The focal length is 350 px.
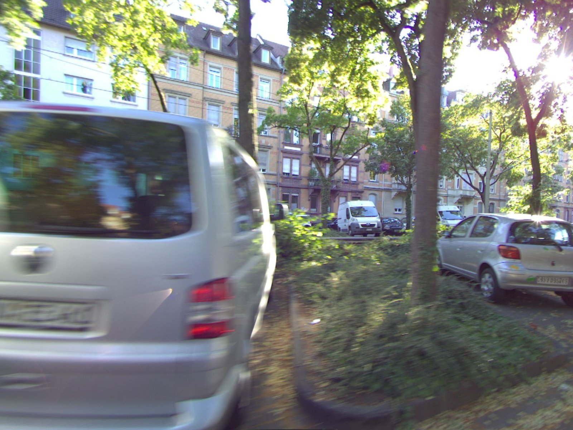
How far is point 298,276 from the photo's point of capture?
6205 mm

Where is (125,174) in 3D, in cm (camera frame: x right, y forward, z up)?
(-76, 170, 18)

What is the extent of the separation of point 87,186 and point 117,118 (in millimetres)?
354

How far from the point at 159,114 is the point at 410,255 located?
3.00m

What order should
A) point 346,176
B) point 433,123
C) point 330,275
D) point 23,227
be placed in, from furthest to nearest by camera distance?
1. point 346,176
2. point 330,275
3. point 433,123
4. point 23,227

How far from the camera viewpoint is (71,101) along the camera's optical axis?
5.98 feet

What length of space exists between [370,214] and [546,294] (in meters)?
16.4

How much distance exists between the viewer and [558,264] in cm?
562

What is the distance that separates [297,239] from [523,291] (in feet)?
14.8

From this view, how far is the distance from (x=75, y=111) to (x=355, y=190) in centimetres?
4135

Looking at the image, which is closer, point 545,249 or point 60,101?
point 60,101

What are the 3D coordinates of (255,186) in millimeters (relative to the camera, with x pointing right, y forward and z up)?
(-335, 3863, 298)

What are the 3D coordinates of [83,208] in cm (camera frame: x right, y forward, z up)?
(-94, 166, 3)

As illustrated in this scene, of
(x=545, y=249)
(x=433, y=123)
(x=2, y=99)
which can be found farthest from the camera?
(x=545, y=249)

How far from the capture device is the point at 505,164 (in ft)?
110

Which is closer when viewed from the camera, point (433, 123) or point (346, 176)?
point (433, 123)

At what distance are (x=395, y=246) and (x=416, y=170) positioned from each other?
6.13m

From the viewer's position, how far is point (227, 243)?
186cm

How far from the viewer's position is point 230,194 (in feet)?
7.18

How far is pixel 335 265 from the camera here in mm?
6295

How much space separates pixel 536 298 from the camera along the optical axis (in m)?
6.16

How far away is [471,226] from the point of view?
6.92 meters

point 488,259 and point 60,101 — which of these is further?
point 488,259
